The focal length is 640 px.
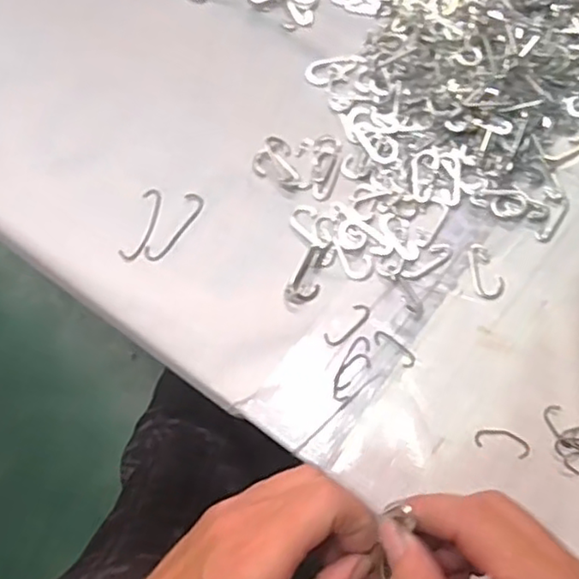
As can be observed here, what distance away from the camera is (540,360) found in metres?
0.383

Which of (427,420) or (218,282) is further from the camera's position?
(218,282)

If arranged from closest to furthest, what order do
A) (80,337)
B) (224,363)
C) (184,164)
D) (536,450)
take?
(536,450) < (224,363) < (184,164) < (80,337)

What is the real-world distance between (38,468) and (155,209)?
0.969 meters

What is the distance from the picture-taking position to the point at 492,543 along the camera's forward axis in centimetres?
20.9

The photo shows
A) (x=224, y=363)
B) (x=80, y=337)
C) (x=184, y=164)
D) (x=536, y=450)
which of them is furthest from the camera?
(x=80, y=337)

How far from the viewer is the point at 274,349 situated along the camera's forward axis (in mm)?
405

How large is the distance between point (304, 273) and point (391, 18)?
20.3 cm

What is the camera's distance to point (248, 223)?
43.5cm

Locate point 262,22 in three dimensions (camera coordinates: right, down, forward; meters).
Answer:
(-0.019, -0.194, 0.484)

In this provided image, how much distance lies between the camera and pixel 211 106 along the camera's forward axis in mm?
470

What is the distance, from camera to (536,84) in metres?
0.415

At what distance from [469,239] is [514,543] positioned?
0.240 meters

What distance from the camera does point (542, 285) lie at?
0.398m

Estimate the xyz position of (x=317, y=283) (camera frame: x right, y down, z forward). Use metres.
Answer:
(0.018, -0.003, 0.414)

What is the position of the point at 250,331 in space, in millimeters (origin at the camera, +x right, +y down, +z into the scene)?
(-24, 27, 409)

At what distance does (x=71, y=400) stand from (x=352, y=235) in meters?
0.989

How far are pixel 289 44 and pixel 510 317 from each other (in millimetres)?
252

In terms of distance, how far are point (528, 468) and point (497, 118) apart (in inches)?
8.95

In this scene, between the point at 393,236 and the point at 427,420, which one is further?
the point at 393,236

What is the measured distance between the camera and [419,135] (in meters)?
0.437

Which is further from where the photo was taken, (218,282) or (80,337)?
(80,337)

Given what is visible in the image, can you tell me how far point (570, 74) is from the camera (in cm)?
43.7
